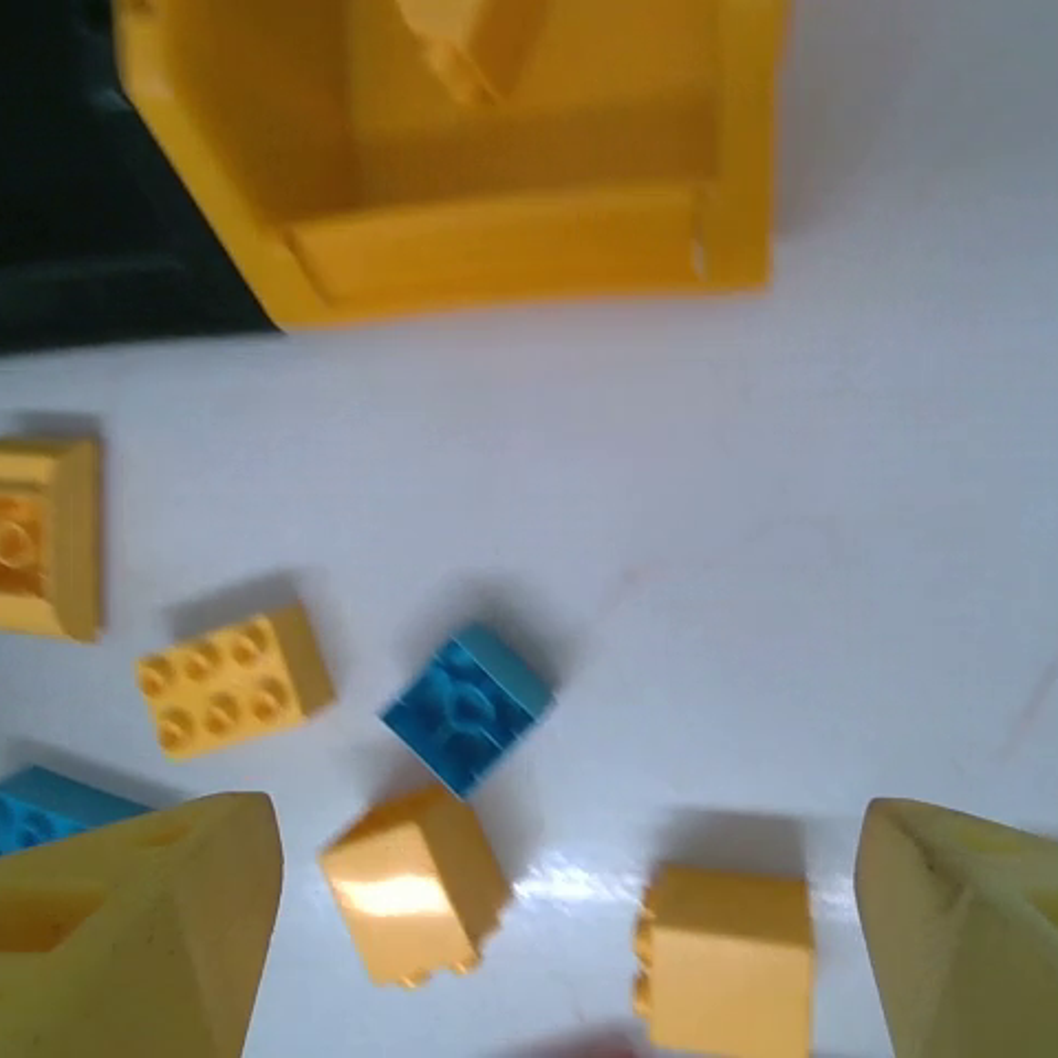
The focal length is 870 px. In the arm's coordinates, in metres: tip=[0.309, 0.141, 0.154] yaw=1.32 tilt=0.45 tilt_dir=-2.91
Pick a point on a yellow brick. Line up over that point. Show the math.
Yellow brick: pixel (724, 953)
Going straight down, the gripper lands at: (681, 619)
Offset right in the picture ~ 0.014 m
Offset up in the picture ~ -0.074 m
Picture right, in the arm's axes = (cos(yaw), sin(yaw)) = (cos(1.32), sin(1.32)) = (0.248, 0.969)
Picture up, in the arm's axes = (-sin(yaw), cos(yaw)) = (-0.969, 0.248)
Move = offset right * picture right + offset up * picture up = 0.014 * (0.248, 0.969) + (-0.074) * (-0.969, 0.248) = (0.075, -0.005) m
Goal = tip + move = (0.309, 0.141) + (0.075, -0.005) = (0.384, 0.136) m
Distance to move = sqrt(0.075**2 + (-0.005)**2) = 0.075 m
Lined up to begin with (within 0.02 m)? 0.075 >= 0.02, so no
